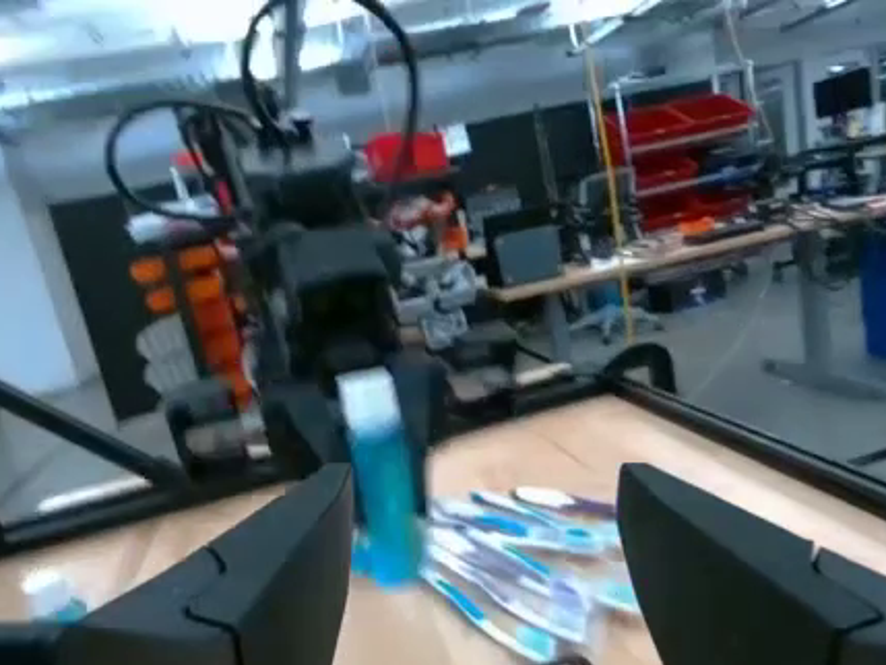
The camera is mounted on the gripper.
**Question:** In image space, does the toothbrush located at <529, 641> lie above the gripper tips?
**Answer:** no

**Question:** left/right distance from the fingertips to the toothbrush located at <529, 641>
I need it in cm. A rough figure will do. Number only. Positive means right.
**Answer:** +5

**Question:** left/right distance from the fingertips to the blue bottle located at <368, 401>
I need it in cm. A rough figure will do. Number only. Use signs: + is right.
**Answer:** -3

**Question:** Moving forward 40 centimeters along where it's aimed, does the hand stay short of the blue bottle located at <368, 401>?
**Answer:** no

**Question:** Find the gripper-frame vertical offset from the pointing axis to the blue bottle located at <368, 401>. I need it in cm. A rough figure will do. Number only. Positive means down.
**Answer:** +5

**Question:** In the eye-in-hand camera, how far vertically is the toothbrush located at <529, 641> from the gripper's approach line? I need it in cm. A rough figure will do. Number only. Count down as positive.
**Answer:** +23

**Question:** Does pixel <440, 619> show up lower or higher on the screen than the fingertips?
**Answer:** lower

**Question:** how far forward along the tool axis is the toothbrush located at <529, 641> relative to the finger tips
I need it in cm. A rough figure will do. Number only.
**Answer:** 21

